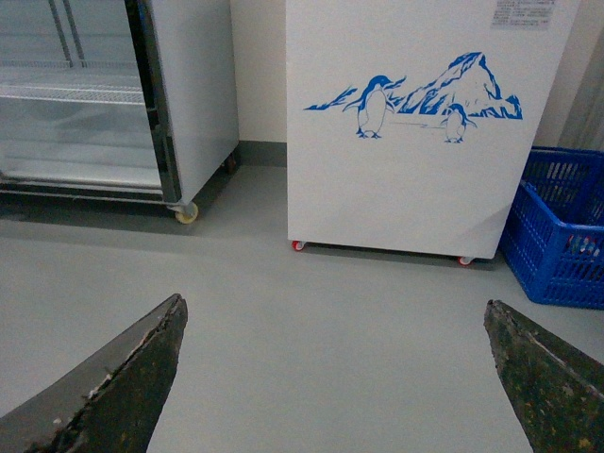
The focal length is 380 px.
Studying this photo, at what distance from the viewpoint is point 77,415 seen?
0.197 feet

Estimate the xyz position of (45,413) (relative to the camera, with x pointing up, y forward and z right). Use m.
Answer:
(-0.029, 0.060, -0.041)

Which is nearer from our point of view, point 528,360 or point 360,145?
point 528,360

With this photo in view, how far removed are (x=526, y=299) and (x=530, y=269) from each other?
70 mm

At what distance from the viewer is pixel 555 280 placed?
0.808 meters

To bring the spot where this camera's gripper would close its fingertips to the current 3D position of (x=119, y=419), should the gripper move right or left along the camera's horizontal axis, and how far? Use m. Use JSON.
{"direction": "left", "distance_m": 0.043}

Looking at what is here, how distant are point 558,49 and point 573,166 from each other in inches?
16.70

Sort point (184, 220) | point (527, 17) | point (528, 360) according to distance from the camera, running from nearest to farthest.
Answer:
point (528, 360) < point (527, 17) < point (184, 220)

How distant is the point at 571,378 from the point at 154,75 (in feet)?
2.853

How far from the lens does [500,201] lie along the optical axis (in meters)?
0.807

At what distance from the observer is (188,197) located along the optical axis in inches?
36.36

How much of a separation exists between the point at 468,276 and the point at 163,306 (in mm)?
925

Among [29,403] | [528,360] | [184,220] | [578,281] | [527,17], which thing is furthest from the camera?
[184,220]

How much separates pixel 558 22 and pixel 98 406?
84.0 cm

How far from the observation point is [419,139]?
761 mm

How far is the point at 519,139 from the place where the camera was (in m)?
0.733

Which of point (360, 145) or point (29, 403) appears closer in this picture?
point (29, 403)

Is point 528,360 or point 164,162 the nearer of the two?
point 528,360

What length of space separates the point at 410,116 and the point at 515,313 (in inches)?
28.13

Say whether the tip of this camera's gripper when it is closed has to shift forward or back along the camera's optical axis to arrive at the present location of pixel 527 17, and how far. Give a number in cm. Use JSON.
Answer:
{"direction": "forward", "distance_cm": 53.8}

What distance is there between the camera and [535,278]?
82.5cm

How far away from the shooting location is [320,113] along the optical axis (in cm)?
76.6

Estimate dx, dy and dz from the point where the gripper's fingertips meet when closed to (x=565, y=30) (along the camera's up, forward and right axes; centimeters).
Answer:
(36.7, 54.1, 44.5)

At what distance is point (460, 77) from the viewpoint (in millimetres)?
694

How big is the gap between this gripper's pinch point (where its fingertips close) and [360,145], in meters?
0.723

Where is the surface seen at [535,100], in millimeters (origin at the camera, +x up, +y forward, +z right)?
(244, 694, 435)

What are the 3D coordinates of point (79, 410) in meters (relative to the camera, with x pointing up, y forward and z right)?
(-0.029, 0.061, -0.036)
